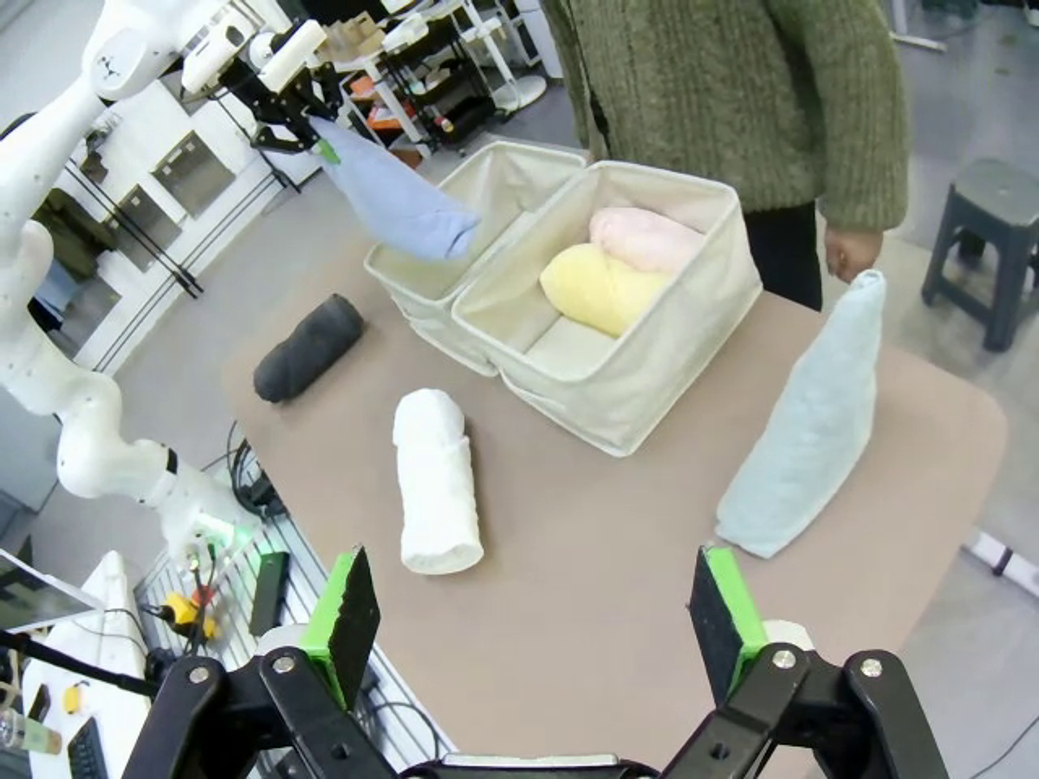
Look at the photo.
Query: Were this image turned on its side counterclockwise, would the white roll near (x=434, y=458) be shown below or above the yellow roll near (x=596, y=291)?
Result: below
Query: Suppose the white roll near (x=434, y=458) leans over sideways onto the yellow roll near (x=596, y=291). Which side of the white roll near (x=434, y=458) should be propped, right or left, camera's view?
Result: right
